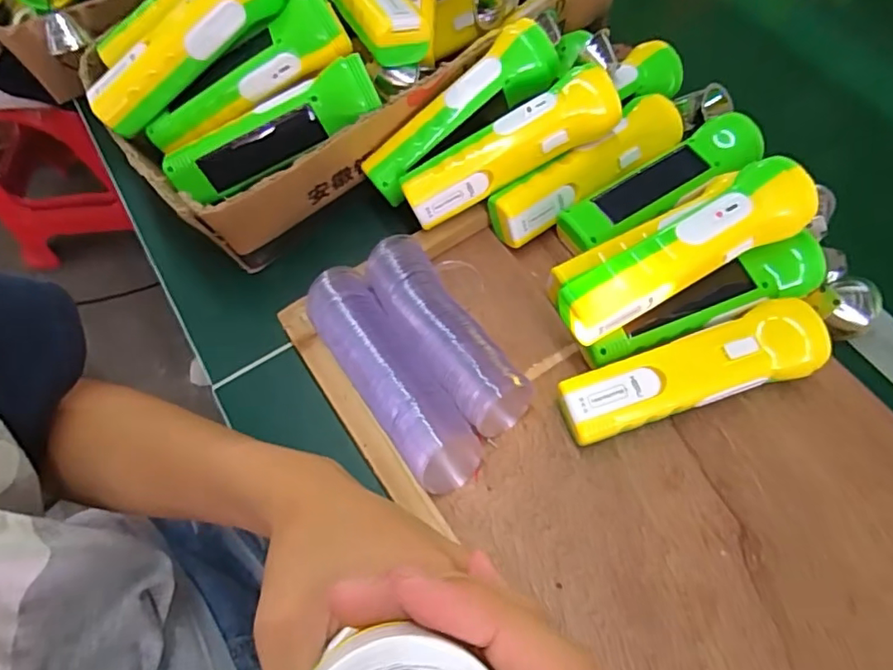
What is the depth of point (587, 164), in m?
0.410
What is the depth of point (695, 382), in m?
0.336
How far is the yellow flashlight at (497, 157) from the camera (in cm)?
40.7
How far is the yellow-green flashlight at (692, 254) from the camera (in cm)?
35.1
